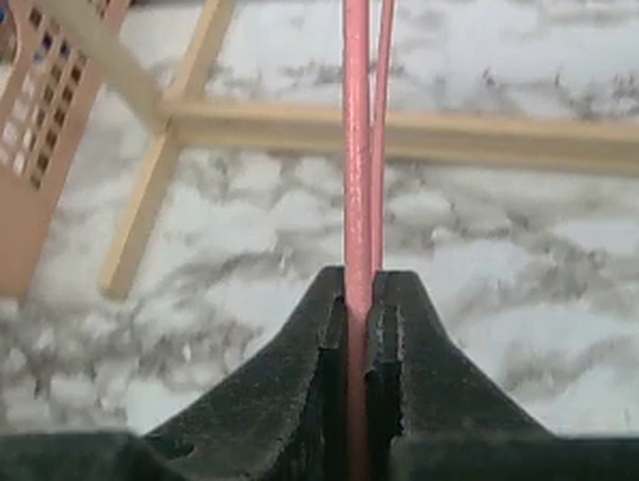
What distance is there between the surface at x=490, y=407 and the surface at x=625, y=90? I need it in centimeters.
53.9 cm.
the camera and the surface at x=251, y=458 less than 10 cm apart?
Yes.
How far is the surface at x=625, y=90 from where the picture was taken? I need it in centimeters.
57.1 cm.
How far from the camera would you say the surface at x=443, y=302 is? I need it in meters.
0.544 m.
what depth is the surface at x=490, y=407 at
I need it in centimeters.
8.6 cm.
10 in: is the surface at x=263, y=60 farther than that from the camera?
Yes.
